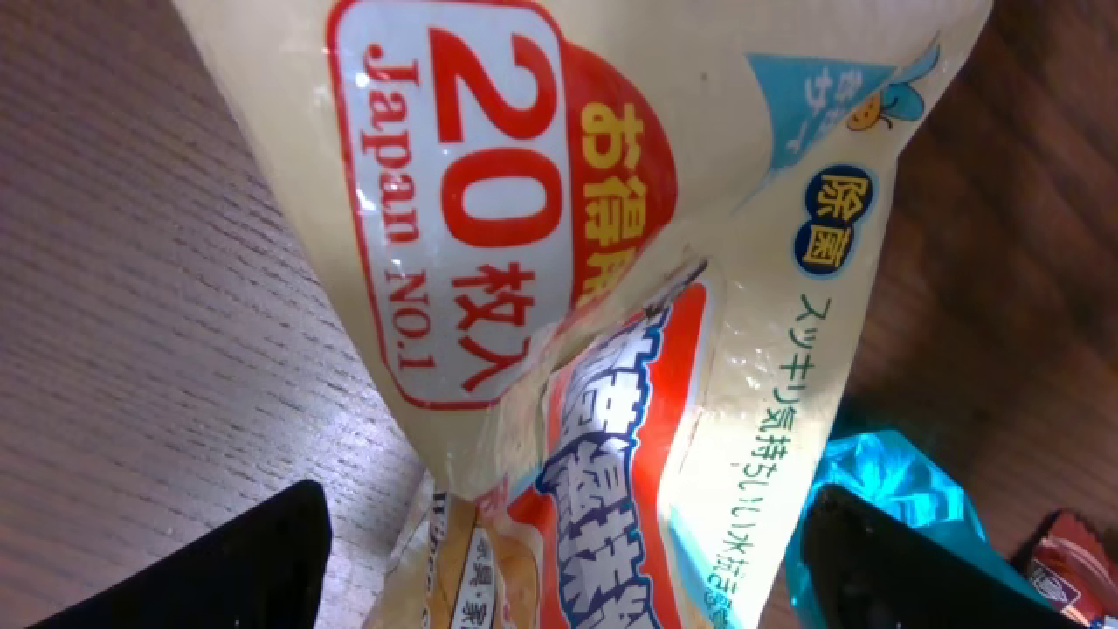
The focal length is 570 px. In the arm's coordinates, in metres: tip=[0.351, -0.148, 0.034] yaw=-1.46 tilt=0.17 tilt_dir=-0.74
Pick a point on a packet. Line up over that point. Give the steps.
Packet: pixel (580, 175)
Going straight down, the gripper lands at: (553, 496)
Offset right in the image ≈ -0.001 m
Offset up in the image ≈ 0.058 m
Image right, in the arm's axes = (cos(yaw), sin(yaw)) = (cos(-1.46), sin(-1.46)) = (0.111, -0.994)
Image up, in the arm's axes = (-sin(yaw), cos(yaw)) = (0.994, 0.111)
Move = offset right * image right + offset up * image up = -0.001 * (0.111, -0.994) + 0.058 * (0.994, 0.111) = (0.058, 0.007) m
Target = tip + move = (0.351, -0.148) + (0.058, 0.007) = (0.409, -0.141) m
Distance to move = sqrt(0.058^2 + 0.007^2) = 0.058 m
Lined up before moving (within 0.02 m)? 0.058 >= 0.02, so no
